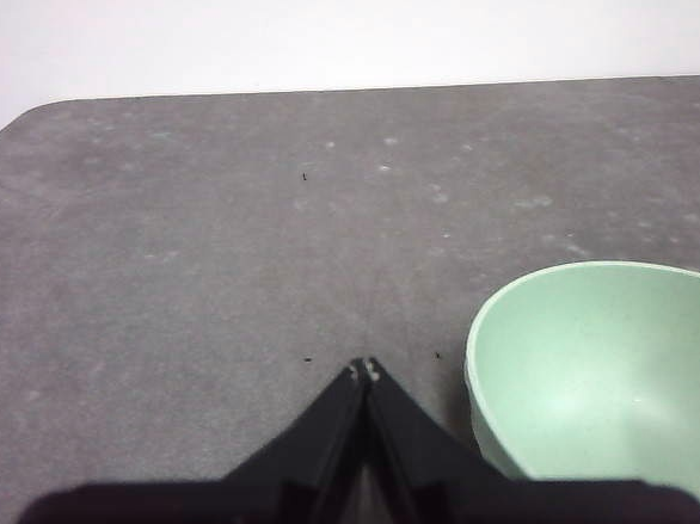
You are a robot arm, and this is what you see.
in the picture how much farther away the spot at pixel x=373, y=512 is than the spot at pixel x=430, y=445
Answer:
That's about 14.0 centimetres.
